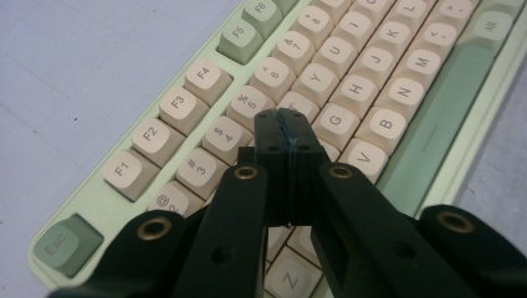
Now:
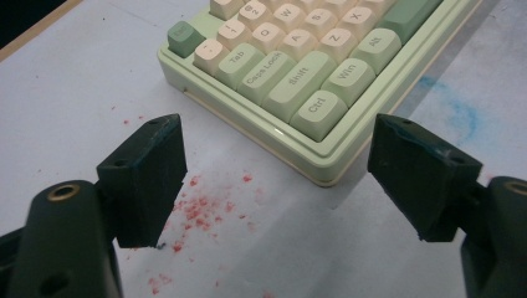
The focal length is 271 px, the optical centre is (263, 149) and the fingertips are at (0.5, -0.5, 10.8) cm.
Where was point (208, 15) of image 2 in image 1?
[105, 188]
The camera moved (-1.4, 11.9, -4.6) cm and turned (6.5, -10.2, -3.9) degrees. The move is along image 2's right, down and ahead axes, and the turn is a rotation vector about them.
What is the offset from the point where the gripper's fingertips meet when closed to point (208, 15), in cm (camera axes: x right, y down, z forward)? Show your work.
In image 1: (105, 188)
Lens distortion: small
Corrected for the turn = (105, 188) rotated by (-6.5, 10.2, 3.9) degrees = (159, 207)
Shift in y = 207 - 15 = 192 px
Pixels from centre = 207 - 149 = 58 px
Depth = (focal length * move down - pixels from centre * move ahead) / shift = (271 * 11.9 - 58 * (-4.6)) / 192 = (3224.9 - (-266.8)) / 192 = 3491.7 / 192 = 18.2 cm
Right of the camera = (x - centre x) * depth / focal length = (208 - 263) * 18.2 / 271 = -3.7 cm
Down from the camera = (y - centre y) * depth / focal length = (15 - 149) * 18.2 / 271 = -9.0 cm
From the fingertips = (right, down, depth) - fingertips = (-3.7, -9.0, 18.2) - (0.5, -0.5, 10.8) = (-4.2, -8.5, 7.4) cm
Would the fingertips close on that exact spot? no
